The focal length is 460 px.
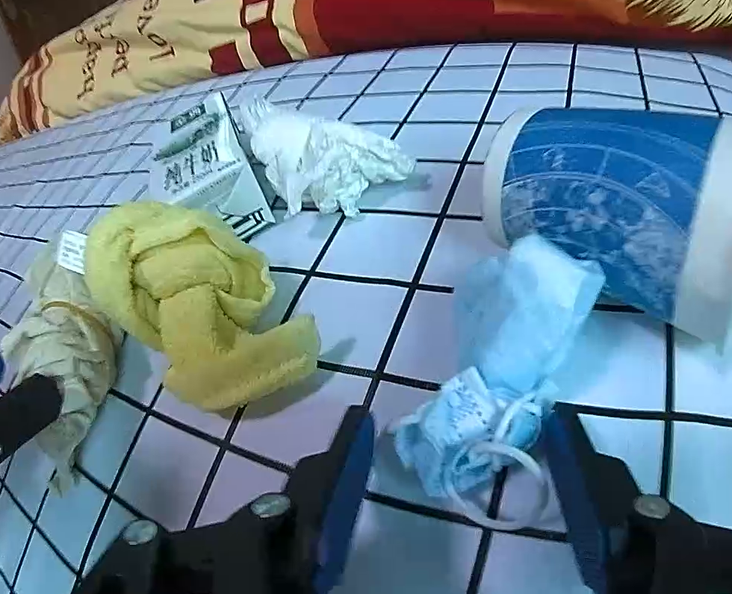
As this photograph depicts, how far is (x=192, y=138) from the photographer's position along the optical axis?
0.235 meters

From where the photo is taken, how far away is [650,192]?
0.094 metres

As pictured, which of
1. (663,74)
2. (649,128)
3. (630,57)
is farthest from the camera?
(630,57)

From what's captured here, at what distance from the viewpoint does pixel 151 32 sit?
441 millimetres

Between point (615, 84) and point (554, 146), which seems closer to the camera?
point (554, 146)

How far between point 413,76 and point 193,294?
221 millimetres

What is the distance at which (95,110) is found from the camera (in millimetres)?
524

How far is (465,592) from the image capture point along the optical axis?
0.322 feet

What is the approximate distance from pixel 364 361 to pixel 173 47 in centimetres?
48.5

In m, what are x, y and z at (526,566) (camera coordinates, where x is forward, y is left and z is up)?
(0.098, -0.038, -0.070)

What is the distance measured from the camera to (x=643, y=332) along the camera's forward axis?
12.7 centimetres

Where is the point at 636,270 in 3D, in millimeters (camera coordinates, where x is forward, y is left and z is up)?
(101, -67, 7)

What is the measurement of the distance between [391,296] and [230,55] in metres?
0.389

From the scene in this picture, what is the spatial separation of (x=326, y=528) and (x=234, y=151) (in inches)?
6.90

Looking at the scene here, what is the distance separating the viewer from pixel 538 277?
96mm

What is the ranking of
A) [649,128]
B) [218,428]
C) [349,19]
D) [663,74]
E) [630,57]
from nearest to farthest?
[649,128]
[218,428]
[663,74]
[630,57]
[349,19]

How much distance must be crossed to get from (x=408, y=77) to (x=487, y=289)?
0.782 ft

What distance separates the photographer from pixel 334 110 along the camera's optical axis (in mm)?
285

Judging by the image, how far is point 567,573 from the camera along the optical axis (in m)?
0.092

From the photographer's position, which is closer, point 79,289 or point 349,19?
point 79,289

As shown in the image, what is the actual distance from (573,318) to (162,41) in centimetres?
55.4

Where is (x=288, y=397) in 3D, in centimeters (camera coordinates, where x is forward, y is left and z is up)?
(15.4, 2.7, -3.4)

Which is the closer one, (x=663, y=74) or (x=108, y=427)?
(x=108, y=427)
